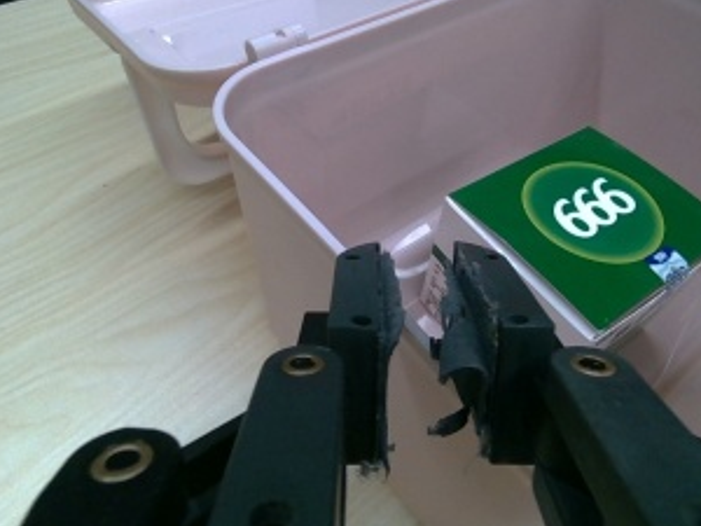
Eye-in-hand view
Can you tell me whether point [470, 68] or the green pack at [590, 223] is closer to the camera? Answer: The green pack at [590, 223], by the look of it.
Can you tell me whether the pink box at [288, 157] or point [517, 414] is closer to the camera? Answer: Point [517, 414], by the look of it.
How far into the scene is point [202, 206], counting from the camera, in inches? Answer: Estimated at 11.5 in.
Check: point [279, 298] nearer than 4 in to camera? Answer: No
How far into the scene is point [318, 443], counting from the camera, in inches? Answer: That's 2.2 in.
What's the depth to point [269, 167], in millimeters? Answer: Its depth is about 184 mm.
